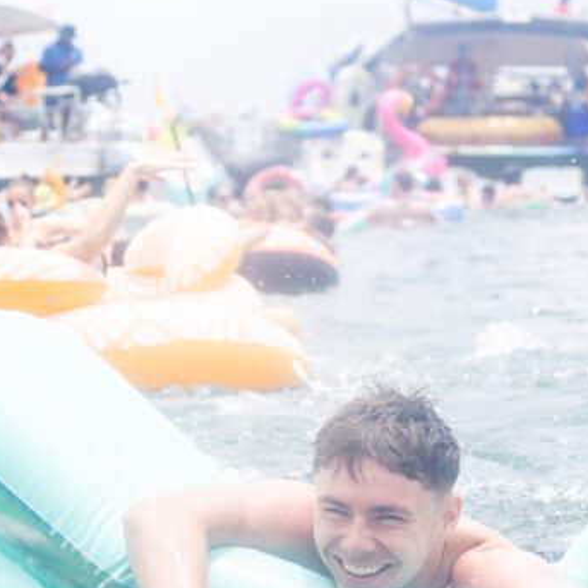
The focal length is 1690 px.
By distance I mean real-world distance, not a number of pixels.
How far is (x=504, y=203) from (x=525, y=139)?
3.91m

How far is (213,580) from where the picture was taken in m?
3.38

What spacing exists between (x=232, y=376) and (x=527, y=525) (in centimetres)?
270

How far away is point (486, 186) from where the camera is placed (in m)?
26.8

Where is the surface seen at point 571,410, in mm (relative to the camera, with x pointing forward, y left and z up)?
(6857, -1133, -475)

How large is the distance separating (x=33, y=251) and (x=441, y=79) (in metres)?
24.4

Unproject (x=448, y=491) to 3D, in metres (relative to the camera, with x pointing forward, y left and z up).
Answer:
(3.28, -0.30, -0.39)

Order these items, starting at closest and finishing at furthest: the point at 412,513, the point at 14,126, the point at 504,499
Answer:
the point at 412,513 → the point at 504,499 → the point at 14,126

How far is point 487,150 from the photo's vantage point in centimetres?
2970

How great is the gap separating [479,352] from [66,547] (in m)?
5.41

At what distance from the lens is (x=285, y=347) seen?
7446 mm

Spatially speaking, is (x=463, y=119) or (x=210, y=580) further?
(x=463, y=119)

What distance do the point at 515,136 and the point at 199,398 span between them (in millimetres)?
23299

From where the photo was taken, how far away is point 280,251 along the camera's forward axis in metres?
11.8

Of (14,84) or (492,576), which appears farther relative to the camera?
(14,84)

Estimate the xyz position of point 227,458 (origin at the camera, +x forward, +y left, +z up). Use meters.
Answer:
(5.99, 0.24, -0.59)

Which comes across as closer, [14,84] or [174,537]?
[174,537]

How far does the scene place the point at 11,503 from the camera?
3.56 m

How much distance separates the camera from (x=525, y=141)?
30.1 meters

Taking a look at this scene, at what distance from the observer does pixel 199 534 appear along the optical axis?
337 centimetres

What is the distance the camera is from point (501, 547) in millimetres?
3528

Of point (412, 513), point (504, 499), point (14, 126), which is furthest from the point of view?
point (14, 126)

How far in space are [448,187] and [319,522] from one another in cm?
2744
